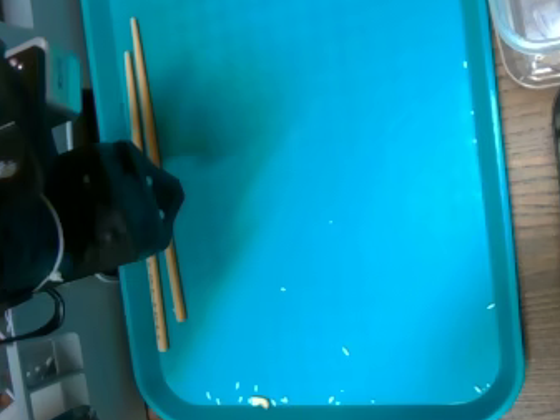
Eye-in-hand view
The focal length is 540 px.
how far point (313, 181) from point (431, 210)
I need it in cm.
=> 8.7
how far point (40, 339) from point (293, 221)
I need it in cm.
=> 19.4
how far point (441, 193) from point (7, 210)
I need it in cm.
=> 24.2
Need to know how much deeper point (431, 210) is than point (7, 210). I need it in cm.
=> 9.3
